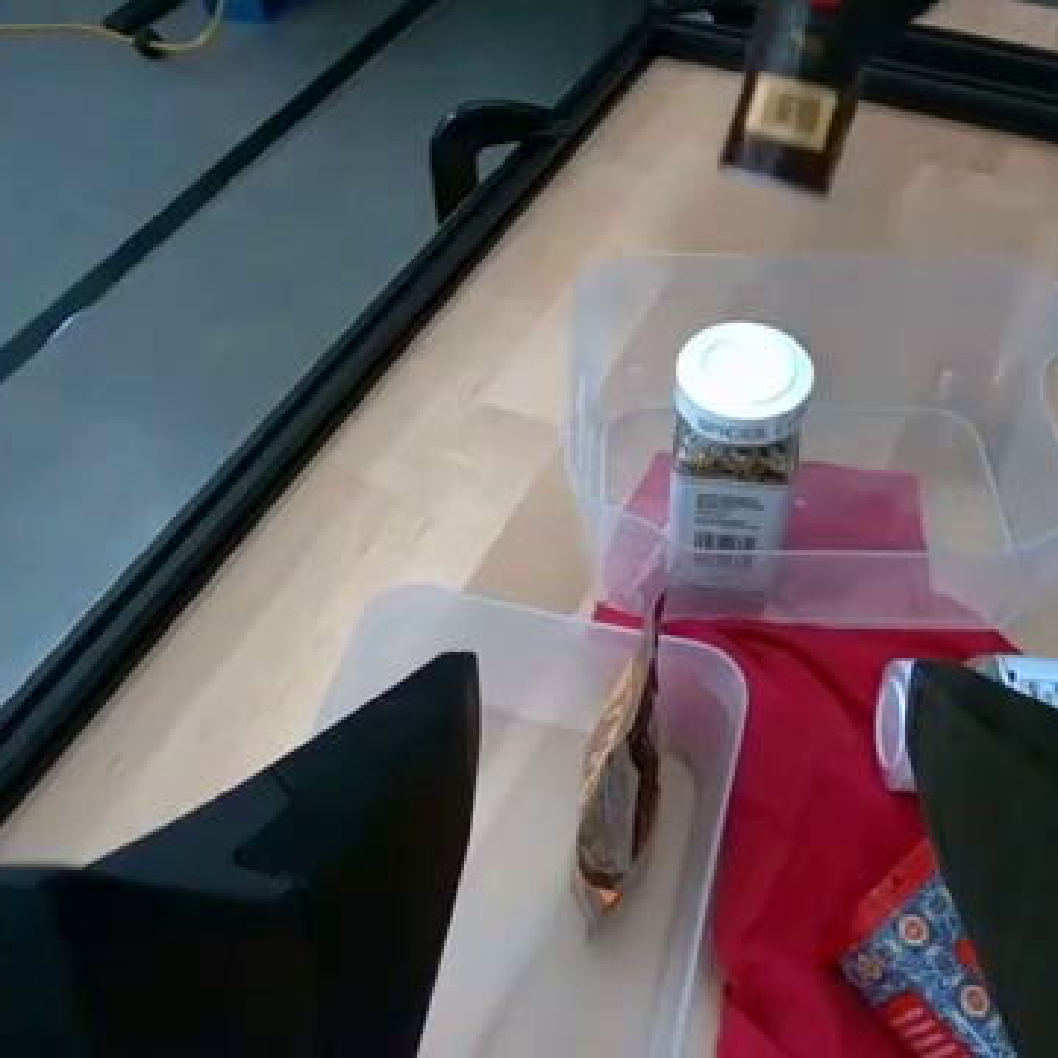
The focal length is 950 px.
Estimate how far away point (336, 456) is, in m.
0.444
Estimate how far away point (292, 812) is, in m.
0.068
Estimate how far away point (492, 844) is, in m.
0.333
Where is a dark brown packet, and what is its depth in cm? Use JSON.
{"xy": [794, 113], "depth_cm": 36.8}
